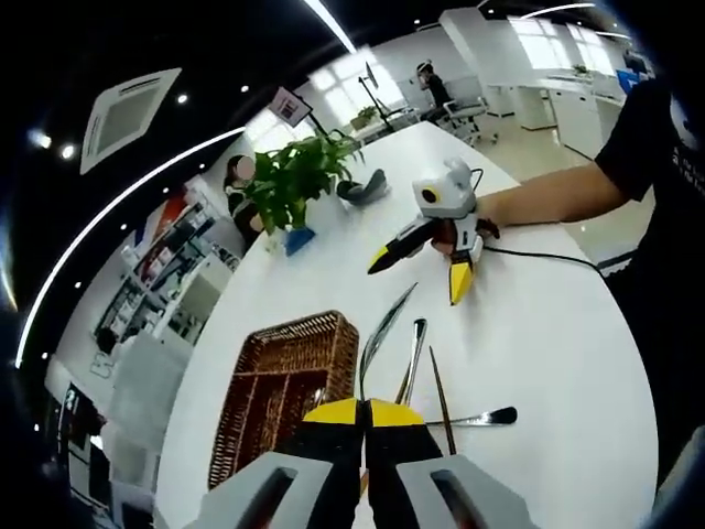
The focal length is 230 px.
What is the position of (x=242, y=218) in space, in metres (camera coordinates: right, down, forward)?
(-0.821, -0.453, 1.369)

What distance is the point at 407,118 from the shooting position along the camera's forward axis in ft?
7.48

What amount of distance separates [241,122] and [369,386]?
5470mm

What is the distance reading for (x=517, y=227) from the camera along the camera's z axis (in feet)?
1.09

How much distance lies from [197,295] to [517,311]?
320.6 centimetres

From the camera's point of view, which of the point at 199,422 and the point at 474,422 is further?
the point at 199,422

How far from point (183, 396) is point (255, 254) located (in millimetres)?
719

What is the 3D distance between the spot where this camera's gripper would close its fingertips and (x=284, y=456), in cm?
7.4

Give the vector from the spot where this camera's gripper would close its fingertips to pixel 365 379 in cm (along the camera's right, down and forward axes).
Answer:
(0.3, 7.9, 18.0)

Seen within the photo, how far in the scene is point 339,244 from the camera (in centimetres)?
60.6

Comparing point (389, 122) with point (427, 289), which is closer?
point (427, 289)

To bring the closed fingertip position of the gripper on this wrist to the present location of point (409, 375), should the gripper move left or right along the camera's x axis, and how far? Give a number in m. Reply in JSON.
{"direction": "right", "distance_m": 0.058}

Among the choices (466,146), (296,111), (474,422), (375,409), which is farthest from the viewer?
(296,111)

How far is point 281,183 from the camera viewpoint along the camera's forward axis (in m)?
0.54

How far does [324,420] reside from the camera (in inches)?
3.16

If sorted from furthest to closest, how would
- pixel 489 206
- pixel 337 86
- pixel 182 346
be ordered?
pixel 337 86
pixel 182 346
pixel 489 206

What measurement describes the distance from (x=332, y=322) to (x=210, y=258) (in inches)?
112.98

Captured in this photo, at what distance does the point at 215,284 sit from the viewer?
243.1cm

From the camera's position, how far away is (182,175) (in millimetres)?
3440

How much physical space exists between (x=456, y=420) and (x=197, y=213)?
5.63 meters

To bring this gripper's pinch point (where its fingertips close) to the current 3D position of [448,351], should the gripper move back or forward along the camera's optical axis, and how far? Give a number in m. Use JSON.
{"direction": "forward", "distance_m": 0.146}

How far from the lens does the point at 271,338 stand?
1.438 ft

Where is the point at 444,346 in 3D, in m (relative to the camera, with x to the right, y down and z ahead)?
(0.102, 0.077, 0.278)

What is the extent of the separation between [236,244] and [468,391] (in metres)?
1.74

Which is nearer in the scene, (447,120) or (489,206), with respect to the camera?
(489,206)

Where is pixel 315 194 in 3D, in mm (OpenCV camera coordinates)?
(-138, -256, 607)

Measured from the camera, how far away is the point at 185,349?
65.33 inches
